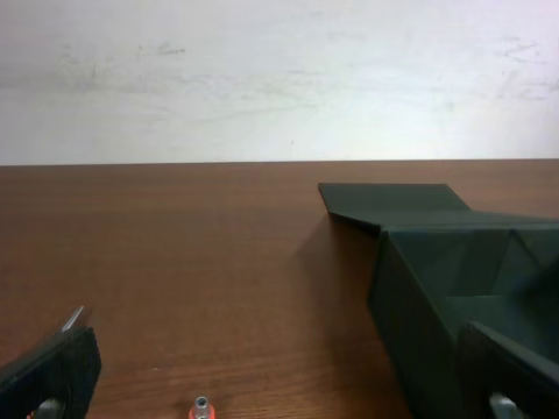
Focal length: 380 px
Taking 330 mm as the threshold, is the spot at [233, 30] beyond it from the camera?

yep

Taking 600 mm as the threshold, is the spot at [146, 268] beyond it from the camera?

nope

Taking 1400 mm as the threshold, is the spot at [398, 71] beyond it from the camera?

nope

